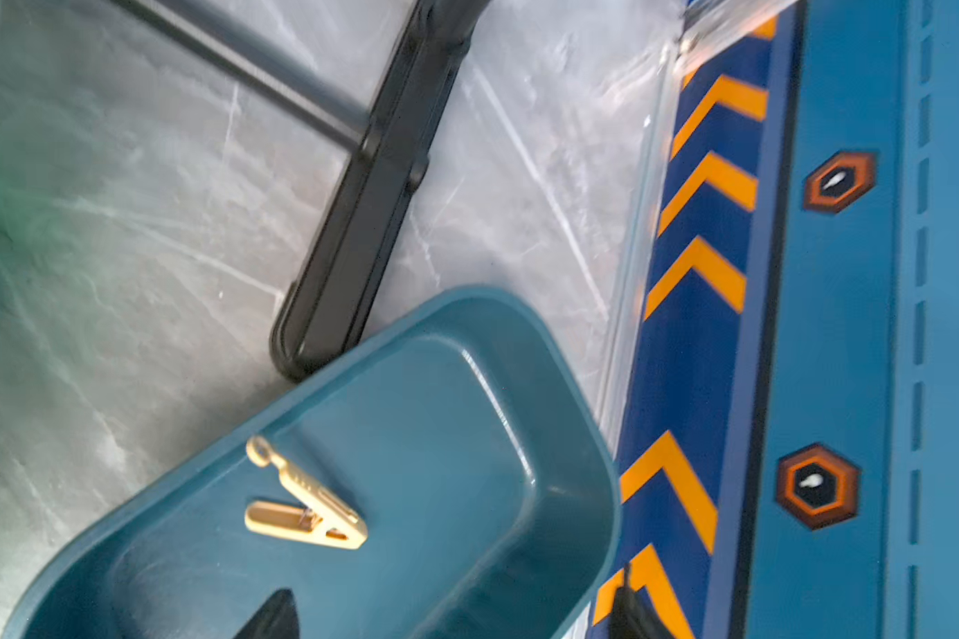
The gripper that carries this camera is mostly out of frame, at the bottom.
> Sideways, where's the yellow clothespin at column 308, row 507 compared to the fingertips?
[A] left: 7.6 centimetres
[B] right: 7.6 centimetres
[A]
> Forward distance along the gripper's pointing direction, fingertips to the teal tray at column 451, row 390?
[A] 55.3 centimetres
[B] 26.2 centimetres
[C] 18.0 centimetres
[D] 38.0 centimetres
[C]
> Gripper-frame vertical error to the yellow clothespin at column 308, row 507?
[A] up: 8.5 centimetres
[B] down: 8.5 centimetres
[B]
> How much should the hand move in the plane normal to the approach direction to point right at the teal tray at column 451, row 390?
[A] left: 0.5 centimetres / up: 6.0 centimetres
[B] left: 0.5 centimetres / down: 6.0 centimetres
[B]
